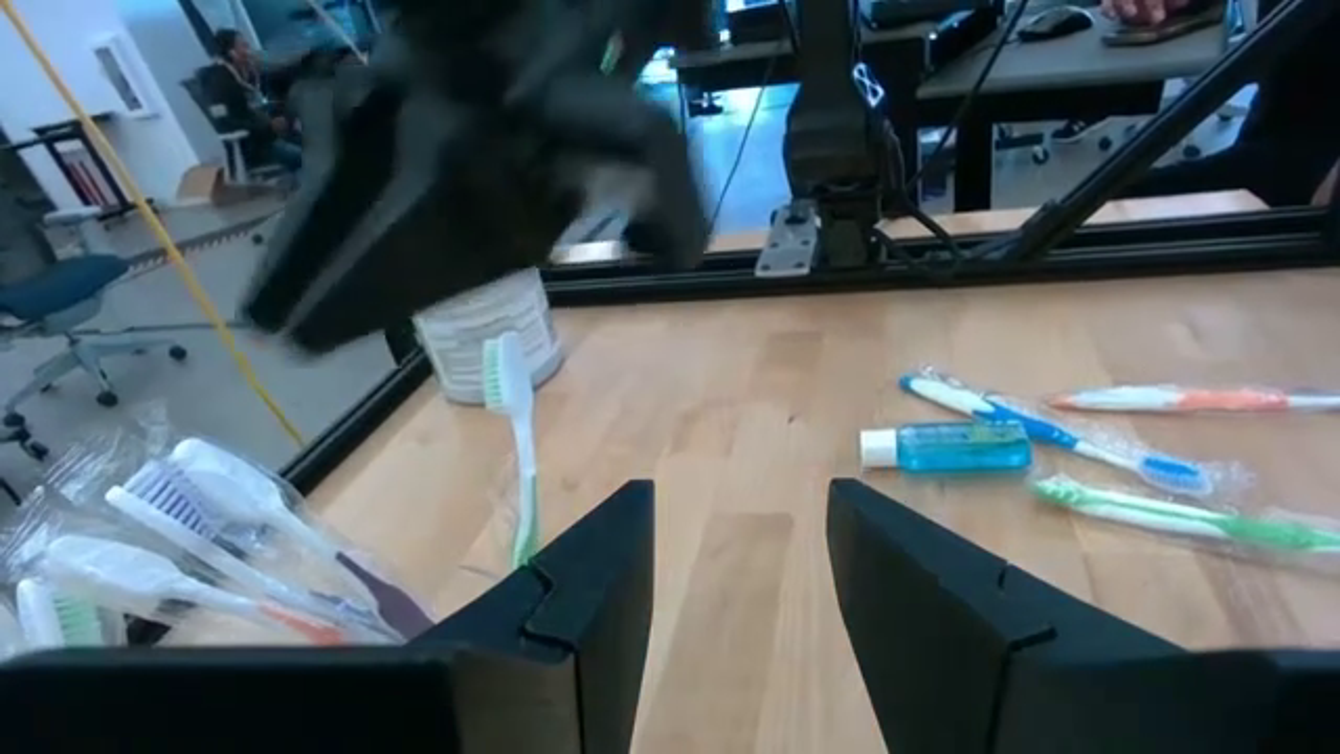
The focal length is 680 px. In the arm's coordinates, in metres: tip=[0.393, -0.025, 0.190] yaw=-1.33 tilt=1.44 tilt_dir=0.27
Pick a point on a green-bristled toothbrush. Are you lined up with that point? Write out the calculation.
Green-bristled toothbrush: pixel (1104, 503)
Spot straight below the gripper: below the image
Offset right in the image ≈ 0.178 m
Offset up in the image ≈ 0.183 m
Image right, in the arm's axes = (cos(yaw), sin(yaw)) = (cos(-1.33), sin(-1.33)) = (0.238, -0.971)
Image up, in the arm's axes = (-sin(yaw), cos(yaw)) = (0.971, 0.238)
Move = offset right · image right + offset up · image up = 0.178 · (0.238, -0.971) + 0.183 · (0.971, 0.238) = (0.220, -0.129) m
New position = tip + move = (0.393, -0.025) + (0.220, -0.129) = (0.613, -0.154) m
Distance to move = √(0.220² + (-0.129)²) = 0.255 m
Lined up (within 0.02 m)? 0.255 ≥ 0.02, so no
